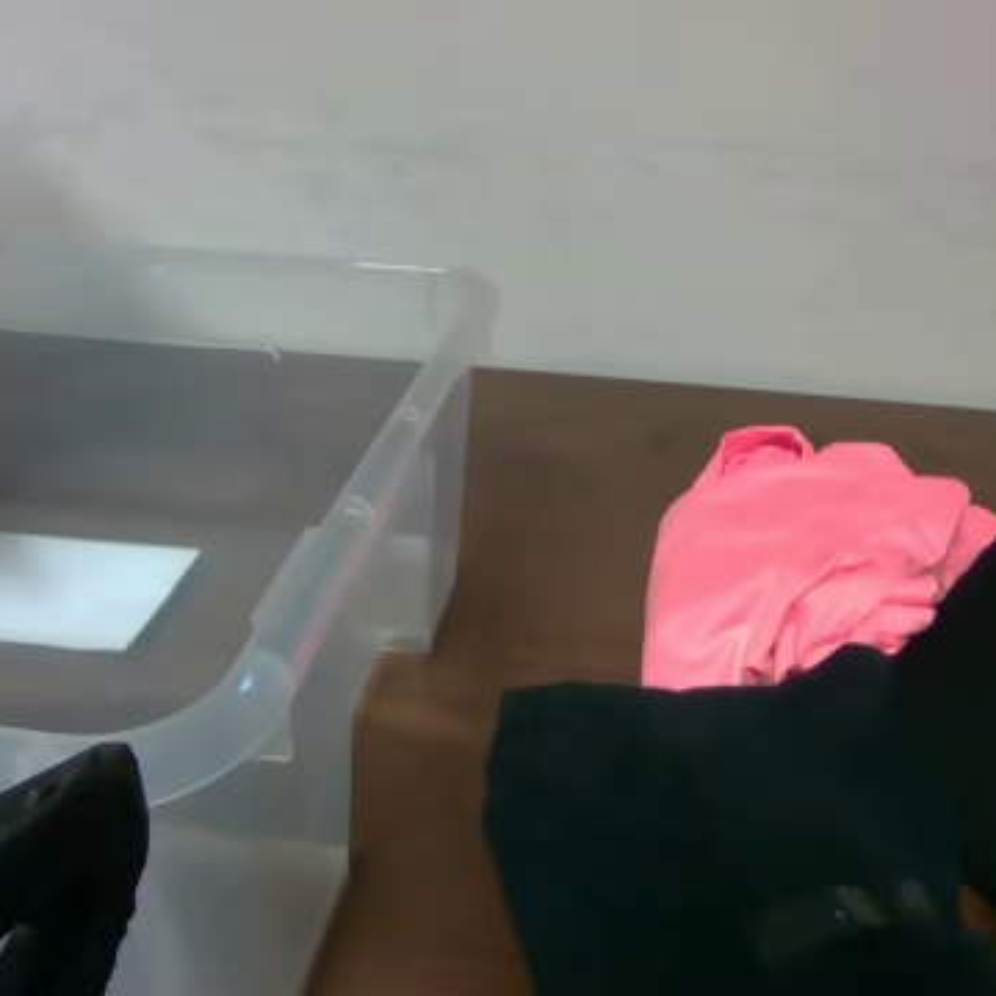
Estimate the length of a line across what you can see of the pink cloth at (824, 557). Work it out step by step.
Real size: about 12.8 cm
Edge pixels: (657, 557), (975, 557)
Apparent size = 975 - 657 = 318 px
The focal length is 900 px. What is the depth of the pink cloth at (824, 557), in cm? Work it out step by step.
Distance from the camera = focal length * real size / apparent size = 900 * 12.8 / 318 = 36.2 cm
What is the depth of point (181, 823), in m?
0.157
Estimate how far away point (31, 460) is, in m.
0.420
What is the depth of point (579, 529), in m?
0.453
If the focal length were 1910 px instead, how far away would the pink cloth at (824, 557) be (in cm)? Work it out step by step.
Distance from the camera = focal length * real size / apparent size = 1910 * 12.8 / 318 = 76.9 cm
